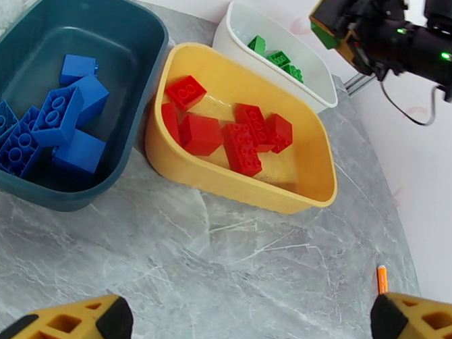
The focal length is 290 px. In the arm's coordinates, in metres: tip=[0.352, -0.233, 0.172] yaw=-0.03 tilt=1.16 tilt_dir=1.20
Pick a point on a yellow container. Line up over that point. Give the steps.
Yellow container: at (214, 172)
Spot straight below the gripper: (134, 316)
Offset right in the image ≈ 0.031 m
Offset up in the image ≈ 0.121 m
Image right, in the arm's axes = (cos(yaw), sin(yaw)) = (cos(-0.03), sin(-0.03)) = (1.000, -0.030)
Image up, in the arm's axes = (-sin(yaw), cos(yaw)) = (0.030, 1.000)
Move = offset right · image right + offset up · image up = 0.031 · (1.000, -0.030) + 0.121 · (0.030, 1.000) = (0.035, 0.120) m
Target = tip + move = (0.352, -0.233) + (0.035, 0.120) = (0.387, -0.113) m
Distance to move = √(0.035² + 0.120²) = 0.125 m
Lined up before moving (within 0.02 m)? 0.125 ≥ 0.02, so no
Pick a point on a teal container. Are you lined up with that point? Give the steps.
Teal container: at (125, 36)
Spot straight below the gripper: (134, 316)
Offset right in the image ≈ -0.093 m
Offset up in the image ≈ 0.290 m
Image right, in the arm's axes = (cos(yaw), sin(yaw)) = (cos(-0.03), sin(-0.03)) = (1.000, -0.030)
Image up, in the arm's axes = (-sin(yaw), cos(yaw)) = (0.030, 1.000)
Move = offset right · image right + offset up · image up = -0.093 · (1.000, -0.030) + 0.290 · (0.030, 1.000) = (-0.084, 0.293) m
Target = tip + move = (0.352, -0.233) + (-0.084, 0.293) = (0.268, 0.060) m
Distance to move = √((-0.084)² + 0.293²) = 0.305 m
Lined up (within 0.02 m)? 0.305 ≥ 0.02, so no
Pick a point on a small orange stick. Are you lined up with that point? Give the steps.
Small orange stick: at (381, 279)
Spot straight below the gripper: (134, 316)
Offset right in the image ≈ 0.410 m
Offset up in the image ≈ 0.073 m
Image right, in the arm's axes = (cos(yaw), sin(yaw)) = (cos(-0.03), sin(-0.03)) = (1.000, -0.030)
Image up, in the arm's axes = (-sin(yaw), cos(yaw)) = (0.030, 1.000)
Move = offset right · image right + offset up · image up = 0.410 · (1.000, -0.030) + 0.073 · (0.030, 1.000) = (0.412, 0.061) m
Target = tip + move = (0.352, -0.233) + (0.412, 0.061) = (0.764, -0.172) m
Distance to move = √(0.412² + 0.061²) = 0.416 m
Lined up (within 0.02 m)? 0.416 ≥ 0.02, so no
